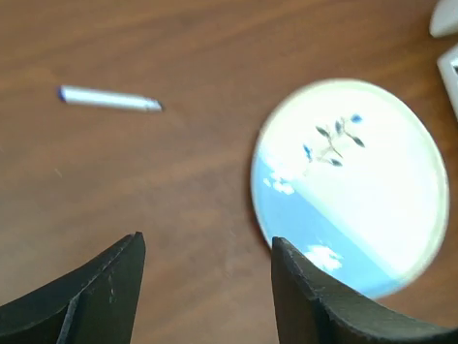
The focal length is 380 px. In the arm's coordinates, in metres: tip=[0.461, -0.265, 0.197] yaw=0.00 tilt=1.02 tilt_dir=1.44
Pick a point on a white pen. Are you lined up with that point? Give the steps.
White pen: at (73, 95)
Spot straight below the gripper: (168, 244)
Offset right in the image ≈ -0.084 m
Offset up in the image ≈ 0.124 m
Image right, in the arm's axes = (cos(yaw), sin(yaw)) = (cos(0.00), sin(0.00)) = (1.000, 0.000)
Image up, in the arm's axes = (-sin(yaw), cos(yaw)) = (0.000, 1.000)
Move = offset right * image right + offset up * image up = -0.084 * (1.000, 0.000) + 0.124 * (0.000, 1.000) = (-0.084, 0.124) m
New position = tip + move = (0.461, -0.265) + (-0.084, 0.124) = (0.377, -0.141) m
Length of the move = sqrt((-0.084)^2 + 0.124^2) = 0.150 m
Lined up (within 0.02 m)? 0.150 >= 0.02, so no
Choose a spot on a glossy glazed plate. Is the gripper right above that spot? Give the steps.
Glossy glazed plate: at (349, 175)
Spot straight below the gripper: (168, 244)
Offset right in the image ≈ 0.170 m
Offset up in the image ≈ 0.066 m
Image right, in the arm's axes = (cos(yaw), sin(yaw)) = (cos(0.00), sin(0.00)) = (1.000, 0.000)
Image up, in the arm's axes = (-sin(yaw), cos(yaw)) = (0.000, 1.000)
Move = offset right * image right + offset up * image up = 0.170 * (1.000, 0.000) + 0.066 * (0.000, 1.000) = (0.170, 0.066) m
New position = tip + move = (0.461, -0.265) + (0.170, 0.066) = (0.631, -0.199) m
Length of the move = sqrt(0.170^2 + 0.066^2) = 0.182 m
Lined up (within 0.02 m)? 0.182 >= 0.02, so no
